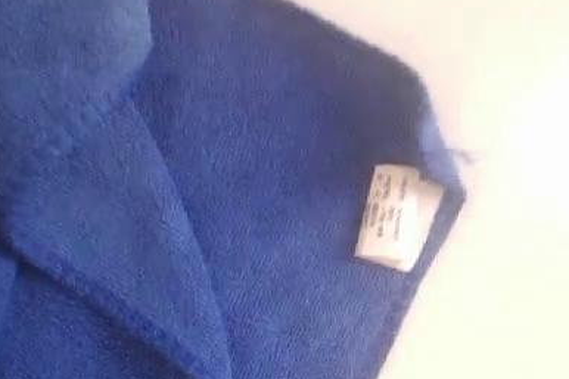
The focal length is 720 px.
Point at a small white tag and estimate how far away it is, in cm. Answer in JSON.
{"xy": [401, 207], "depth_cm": 20.6}
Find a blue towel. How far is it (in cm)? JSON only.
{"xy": [47, 196], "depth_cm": 19.6}
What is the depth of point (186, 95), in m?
0.206
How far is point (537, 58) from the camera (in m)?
0.206
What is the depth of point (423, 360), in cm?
20.7
